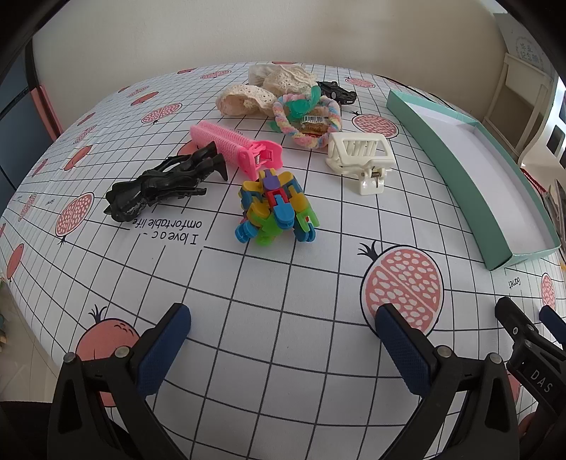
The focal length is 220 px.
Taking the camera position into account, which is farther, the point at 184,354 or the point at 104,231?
the point at 104,231

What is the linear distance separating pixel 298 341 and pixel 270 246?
0.198 feet

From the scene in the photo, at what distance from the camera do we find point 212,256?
133 mm

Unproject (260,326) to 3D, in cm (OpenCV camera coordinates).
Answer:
(-1.2, 4.4, 11.1)

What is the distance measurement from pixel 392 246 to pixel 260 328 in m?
0.101

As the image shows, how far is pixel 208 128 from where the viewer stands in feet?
0.580

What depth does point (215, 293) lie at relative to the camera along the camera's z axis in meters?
0.120

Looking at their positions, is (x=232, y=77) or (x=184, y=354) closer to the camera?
(x=184, y=354)

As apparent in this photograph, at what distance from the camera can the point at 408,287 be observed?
0.121 meters

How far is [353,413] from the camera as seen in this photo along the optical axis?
3.31 inches

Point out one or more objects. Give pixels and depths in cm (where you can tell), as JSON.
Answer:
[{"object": "pink hair roller clip", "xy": [235, 145], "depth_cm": 15.8}, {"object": "multicoloured block toy", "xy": [277, 209], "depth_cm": 10.5}, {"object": "pastel rope ring", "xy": [308, 120]}, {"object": "black toy car", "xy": [336, 91], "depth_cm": 22.9}]

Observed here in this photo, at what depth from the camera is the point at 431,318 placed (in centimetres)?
10.9

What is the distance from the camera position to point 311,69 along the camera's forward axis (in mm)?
378

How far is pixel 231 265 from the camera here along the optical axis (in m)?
0.130

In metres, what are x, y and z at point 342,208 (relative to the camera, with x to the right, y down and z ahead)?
(0.044, -0.026, 0.153)

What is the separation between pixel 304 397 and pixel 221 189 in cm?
15.4

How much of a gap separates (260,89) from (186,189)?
12.8 centimetres

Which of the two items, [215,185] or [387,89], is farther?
[387,89]
